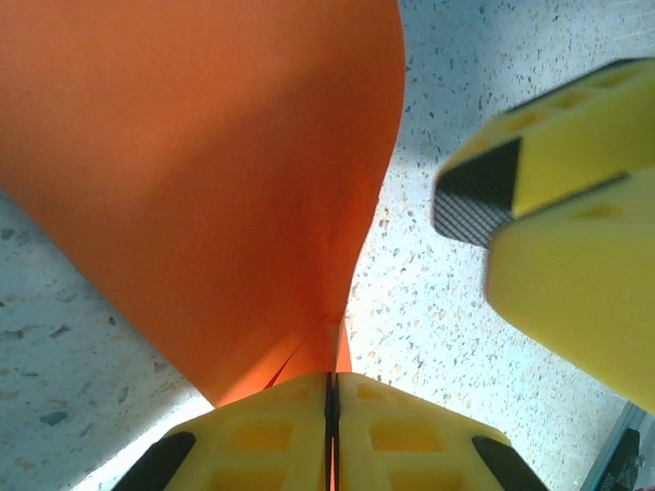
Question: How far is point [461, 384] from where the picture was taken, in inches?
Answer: About 7.2 inches.

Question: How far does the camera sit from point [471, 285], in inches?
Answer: It's about 7.0 inches away.

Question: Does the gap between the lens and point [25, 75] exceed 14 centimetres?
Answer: No.

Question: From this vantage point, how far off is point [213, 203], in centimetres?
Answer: Roughly 9.5 centimetres.

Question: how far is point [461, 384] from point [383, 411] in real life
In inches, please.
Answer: roughly 5.1 inches

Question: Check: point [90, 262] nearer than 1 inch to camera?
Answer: No.

